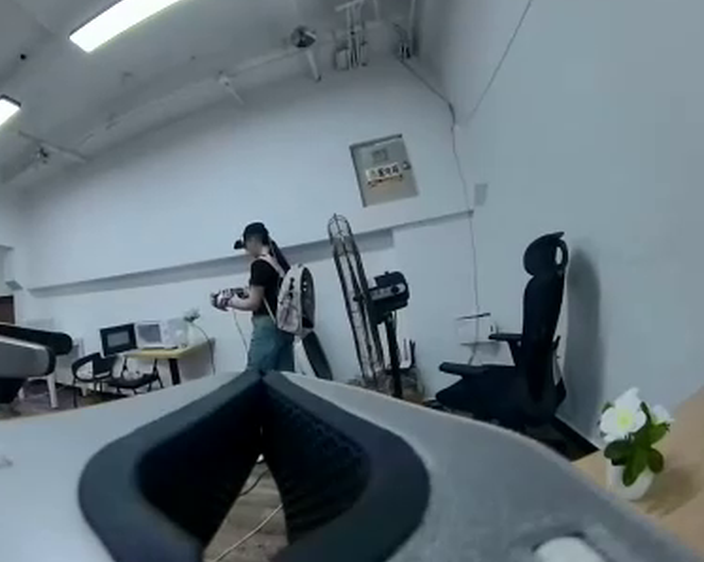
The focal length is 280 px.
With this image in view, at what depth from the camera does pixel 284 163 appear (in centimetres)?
222.0

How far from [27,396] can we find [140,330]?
7.074ft

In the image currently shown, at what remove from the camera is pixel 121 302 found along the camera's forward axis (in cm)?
232.8

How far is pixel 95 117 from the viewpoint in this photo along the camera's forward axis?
1.824m

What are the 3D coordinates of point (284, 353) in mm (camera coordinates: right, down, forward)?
(-425, 485, 1842)

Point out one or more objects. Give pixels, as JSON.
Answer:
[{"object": "plant", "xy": [629, 436]}]

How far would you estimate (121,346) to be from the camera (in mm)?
1856

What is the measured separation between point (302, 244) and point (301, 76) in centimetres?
156.9

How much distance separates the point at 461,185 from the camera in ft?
7.118

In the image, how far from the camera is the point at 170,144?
7.222 ft

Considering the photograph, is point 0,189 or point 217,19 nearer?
point 217,19

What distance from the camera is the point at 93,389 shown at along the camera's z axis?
2402 mm

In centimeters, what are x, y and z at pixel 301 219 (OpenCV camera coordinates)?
(-39.6, -49.0, 224.1)

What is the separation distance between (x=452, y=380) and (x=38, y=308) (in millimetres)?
4817

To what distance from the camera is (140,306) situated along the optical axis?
7.615 ft

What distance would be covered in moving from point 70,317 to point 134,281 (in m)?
1.234

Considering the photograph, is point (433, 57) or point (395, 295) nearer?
point (395, 295)
